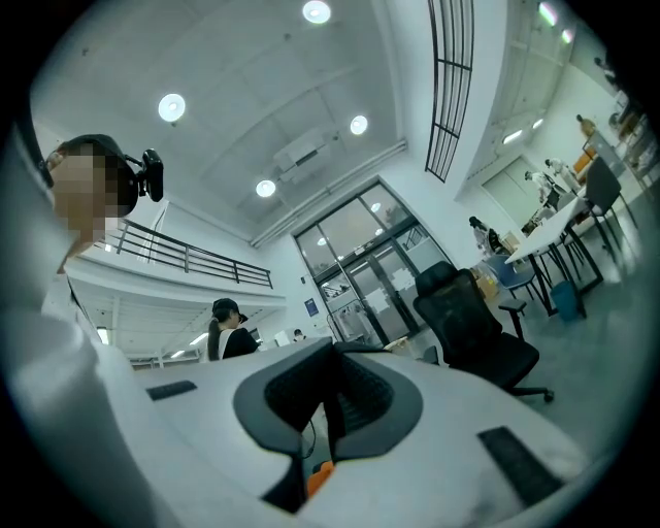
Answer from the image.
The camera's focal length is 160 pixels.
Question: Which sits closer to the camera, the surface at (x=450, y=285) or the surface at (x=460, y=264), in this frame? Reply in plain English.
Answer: I'd say the surface at (x=450, y=285).

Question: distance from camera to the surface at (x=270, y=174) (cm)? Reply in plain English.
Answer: About 432 cm from the camera.

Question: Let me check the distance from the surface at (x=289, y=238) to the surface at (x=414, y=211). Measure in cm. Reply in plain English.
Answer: 383 cm or so.

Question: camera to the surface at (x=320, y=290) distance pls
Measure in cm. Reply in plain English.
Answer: Approximately 445 cm.

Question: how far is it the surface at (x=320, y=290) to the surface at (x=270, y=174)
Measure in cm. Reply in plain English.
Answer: About 387 cm apart.

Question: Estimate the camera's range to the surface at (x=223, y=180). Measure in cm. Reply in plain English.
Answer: Around 374 cm.

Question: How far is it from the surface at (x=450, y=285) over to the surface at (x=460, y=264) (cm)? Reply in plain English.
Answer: Best guess: 298 cm.

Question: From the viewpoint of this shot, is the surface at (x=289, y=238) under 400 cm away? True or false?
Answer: False.

